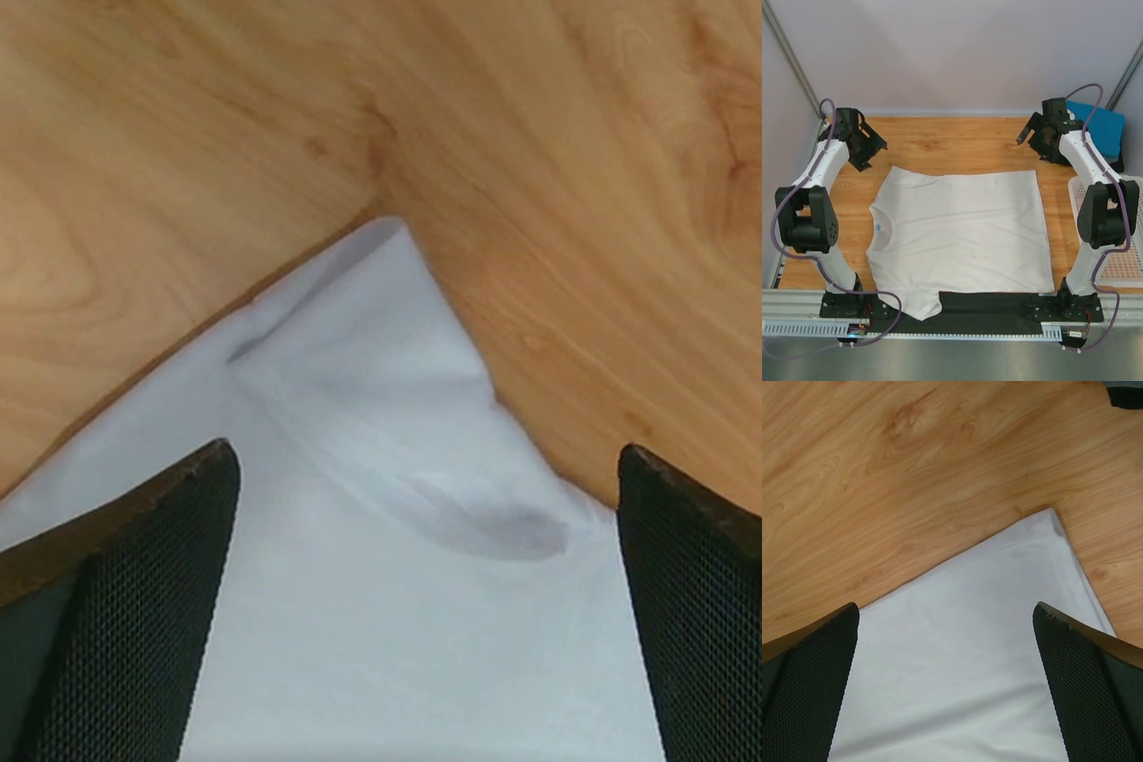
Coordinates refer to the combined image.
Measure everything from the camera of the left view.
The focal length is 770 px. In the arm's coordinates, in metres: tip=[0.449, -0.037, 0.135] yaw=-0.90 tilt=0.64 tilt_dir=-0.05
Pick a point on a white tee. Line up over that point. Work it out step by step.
White tee: at (379, 666)
Spot straight below the gripper: (263, 294)
Gap right in the image ≈ 0.041 m
Gap up in the image ≈ -0.179 m
Image right, in the arm's axes = (cos(yaw), sin(yaw)) = (cos(-0.90), sin(-0.90)) = (0.622, -0.783)
Image up, in the arm's axes = (-sin(yaw), cos(yaw)) = (0.783, 0.622)
Move = gap right · image right + gap up · image up = 0.041 · (0.622, -0.783) + (-0.179) · (0.783, 0.622) = (-0.115, -0.143) m
Goal = tip + move = (0.449, -0.037) + (-0.115, -0.143) = (0.334, -0.180) m
Distance to move = √((-0.115)² + (-0.143)²) = 0.184 m
Already lined up (within 0.02 m)? 0.184 ≥ 0.02, so no
